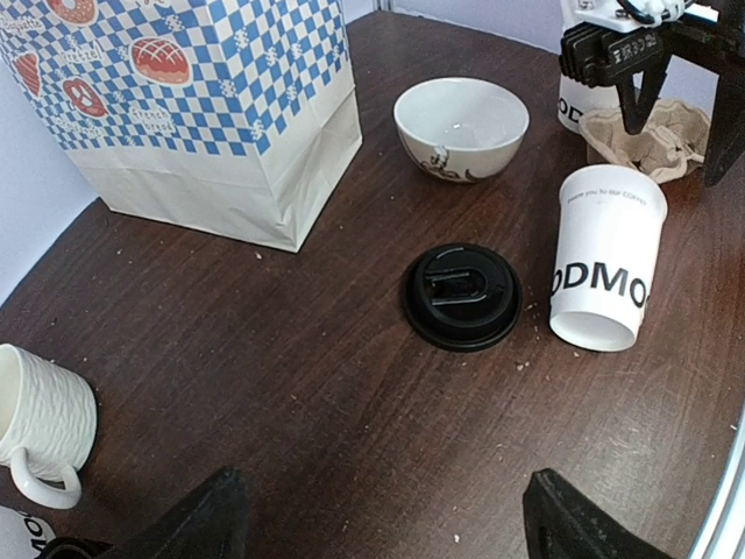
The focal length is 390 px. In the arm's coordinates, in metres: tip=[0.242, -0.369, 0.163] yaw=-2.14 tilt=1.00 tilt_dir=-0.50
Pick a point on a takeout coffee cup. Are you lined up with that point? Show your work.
Takeout coffee cup: at (605, 262)
Where the gripper would land if it went straight down: (409, 507)
Gap right in the image ~ 0.127 m
Gap up in the image ~ 0.126 m
Image right, in the arm's axes = (cos(yaw), sin(yaw)) = (cos(-2.14), sin(-2.14)) = (-0.539, -0.842)
Image up, in the arm's axes = (-sin(yaw), cos(yaw)) = (0.842, -0.539)
Move = gap right * image right + gap up * image up = 0.127 * (-0.539, -0.842) + 0.126 * (0.842, -0.539) = (0.038, -0.175) m
Goal = tip + move = (0.242, -0.369) + (0.038, -0.175) = (0.280, -0.544) m
Length of the move = sqrt(0.038**2 + (-0.175)**2) = 0.179 m
Lined up (within 0.02 m)? 0.179 >= 0.02, so no
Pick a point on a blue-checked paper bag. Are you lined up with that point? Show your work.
Blue-checked paper bag: at (198, 105)
Where the gripper would land if it went straight down: (409, 507)
Gap right in the image ~ -0.121 m
Gap up in the image ~ 0.206 m
Image right, in the arm's axes = (cos(yaw), sin(yaw)) = (cos(-2.14), sin(-2.14)) = (-0.539, -0.842)
Image up, in the arm's axes = (-sin(yaw), cos(yaw)) = (0.842, -0.539)
Move = gap right * image right + gap up * image up = -0.121 * (-0.539, -0.842) + 0.206 * (0.842, -0.539) = (0.239, -0.009) m
Goal = tip + move = (0.242, -0.369) + (0.239, -0.009) = (0.481, -0.378) m
Length of the move = sqrt(0.239**2 + (-0.009)**2) = 0.239 m
Lined up (within 0.02 m)? 0.239 >= 0.02, so no
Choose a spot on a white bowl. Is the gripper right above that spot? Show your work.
White bowl: at (461, 126)
Where the gripper would land if it went straight down: (409, 507)
Gap right in the image ~ 0.061 m
Gap up in the image ~ 0.322 m
Image right, in the arm's axes = (cos(yaw), sin(yaw)) = (cos(-2.14), sin(-2.14)) = (-0.539, -0.842)
Image up, in the arm's axes = (-sin(yaw), cos(yaw)) = (0.842, -0.539)
Move = gap right * image right + gap up * image up = 0.061 * (-0.539, -0.842) + 0.322 * (0.842, -0.539) = (0.238, -0.225) m
Goal = tip + move = (0.242, -0.369) + (0.238, -0.225) = (0.480, -0.594) m
Length of the move = sqrt(0.238**2 + (-0.225)**2) = 0.328 m
Lined up (within 0.02 m)? 0.328 >= 0.02, so no
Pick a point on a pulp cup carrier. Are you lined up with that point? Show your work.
Pulp cup carrier: at (652, 134)
Where the gripper would land if it went straight down: (409, 507)
Gap right in the image ~ 0.262 m
Gap up in the image ~ 0.301 m
Image right, in the arm's axes = (cos(yaw), sin(yaw)) = (cos(-2.14), sin(-2.14)) = (-0.539, -0.842)
Image up, in the arm's axes = (-sin(yaw), cos(yaw)) = (0.842, -0.539)
Move = gap right * image right + gap up * image up = 0.262 * (-0.539, -0.842) + 0.301 * (0.842, -0.539) = (0.112, -0.383) m
Goal = tip + move = (0.242, -0.369) + (0.112, -0.383) = (0.354, -0.752) m
Length of the move = sqrt(0.112**2 + (-0.383)**2) = 0.399 m
Lined up (within 0.02 m)? 0.399 >= 0.02, so no
